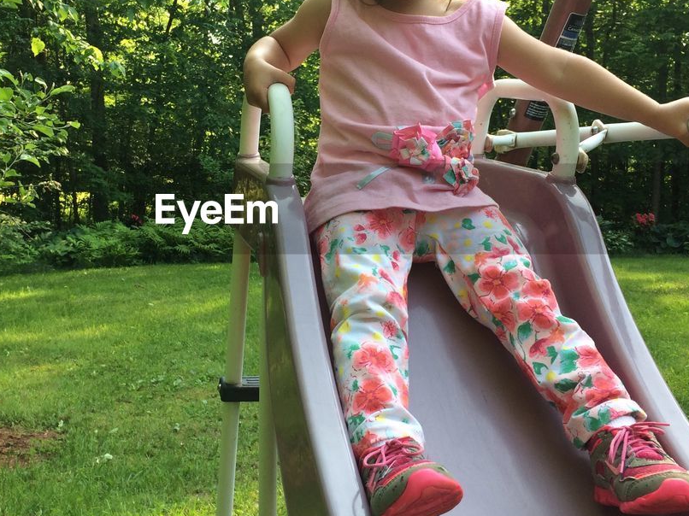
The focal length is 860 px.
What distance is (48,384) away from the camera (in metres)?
4.97

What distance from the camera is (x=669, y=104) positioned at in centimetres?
166

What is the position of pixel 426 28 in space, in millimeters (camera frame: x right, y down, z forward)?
(174, -491, 1826)

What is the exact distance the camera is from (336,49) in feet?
5.92

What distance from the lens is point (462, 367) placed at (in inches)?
67.5

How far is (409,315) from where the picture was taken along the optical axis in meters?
1.79

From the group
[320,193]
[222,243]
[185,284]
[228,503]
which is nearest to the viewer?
[320,193]

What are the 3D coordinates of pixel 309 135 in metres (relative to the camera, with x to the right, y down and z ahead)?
(-0.59, -2.04, 14.16)

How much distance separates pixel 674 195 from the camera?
14081 mm

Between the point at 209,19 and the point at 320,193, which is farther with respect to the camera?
the point at 209,19

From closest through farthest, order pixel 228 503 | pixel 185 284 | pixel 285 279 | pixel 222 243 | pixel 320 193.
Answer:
pixel 285 279
pixel 320 193
pixel 228 503
pixel 185 284
pixel 222 243

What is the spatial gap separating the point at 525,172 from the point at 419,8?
0.52 metres

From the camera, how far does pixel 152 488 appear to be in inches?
137

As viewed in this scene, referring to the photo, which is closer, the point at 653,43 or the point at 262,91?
the point at 262,91

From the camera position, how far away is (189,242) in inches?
441

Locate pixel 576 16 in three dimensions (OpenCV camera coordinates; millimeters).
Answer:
(758, -791, 2826)

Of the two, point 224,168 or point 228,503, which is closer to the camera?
point 228,503

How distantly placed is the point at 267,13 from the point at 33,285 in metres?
6.94

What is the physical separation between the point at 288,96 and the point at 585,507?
896 millimetres

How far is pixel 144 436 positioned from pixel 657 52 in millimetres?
11851

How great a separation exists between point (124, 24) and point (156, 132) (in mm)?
1857

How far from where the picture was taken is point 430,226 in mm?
1789

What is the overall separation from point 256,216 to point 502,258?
19.8 inches
